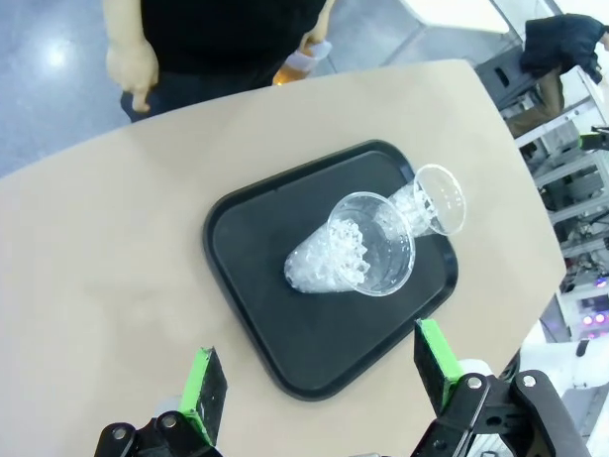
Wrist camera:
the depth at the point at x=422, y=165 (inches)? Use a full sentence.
The estimated depth of the point at x=422, y=165 from the camera is 23.3 inches.

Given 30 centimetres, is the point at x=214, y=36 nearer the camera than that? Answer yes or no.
no

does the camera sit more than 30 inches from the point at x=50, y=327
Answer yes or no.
no

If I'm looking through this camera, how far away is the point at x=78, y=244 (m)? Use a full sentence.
The depth of the point at x=78, y=244 is 0.338 metres.

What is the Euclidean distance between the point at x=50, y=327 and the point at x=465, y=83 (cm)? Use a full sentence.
The 3D distance between the point at x=50, y=327 and the point at x=465, y=83 comes to 91.0 centimetres.

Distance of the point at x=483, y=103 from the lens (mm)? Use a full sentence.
The distance from the camera to the point at x=483, y=103 is 762 millimetres.

